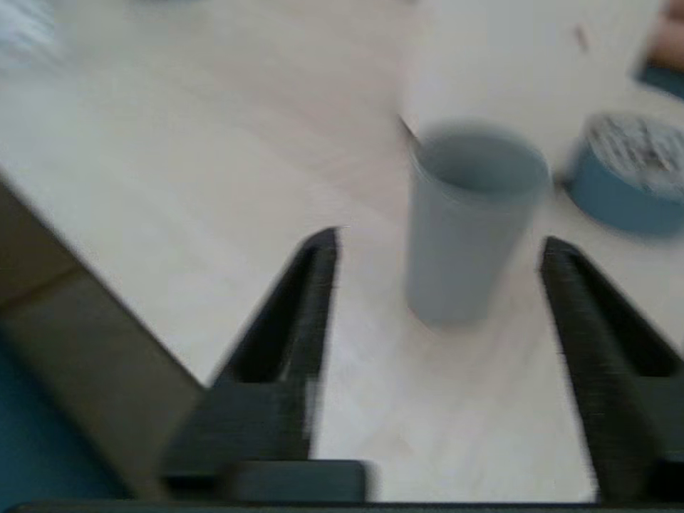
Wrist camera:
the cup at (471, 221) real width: 7.0cm.
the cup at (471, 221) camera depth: 25.4cm.
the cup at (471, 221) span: 13.5cm.
